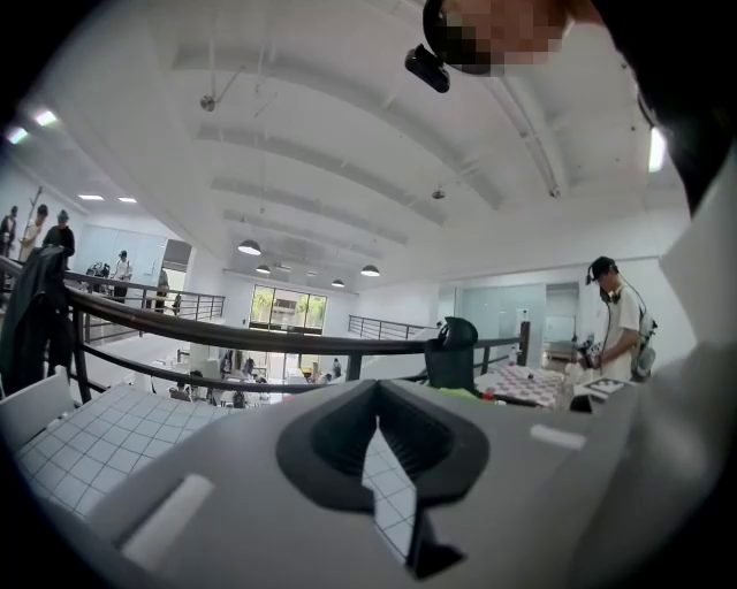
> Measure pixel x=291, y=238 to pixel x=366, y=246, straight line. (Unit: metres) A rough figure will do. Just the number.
2.4
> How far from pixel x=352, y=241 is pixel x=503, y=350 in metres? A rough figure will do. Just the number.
5.3
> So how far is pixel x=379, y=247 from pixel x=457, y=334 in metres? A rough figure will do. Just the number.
4.9
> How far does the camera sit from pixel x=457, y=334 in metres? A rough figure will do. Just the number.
0.9
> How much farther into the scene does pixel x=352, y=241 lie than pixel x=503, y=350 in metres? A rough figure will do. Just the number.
1.5
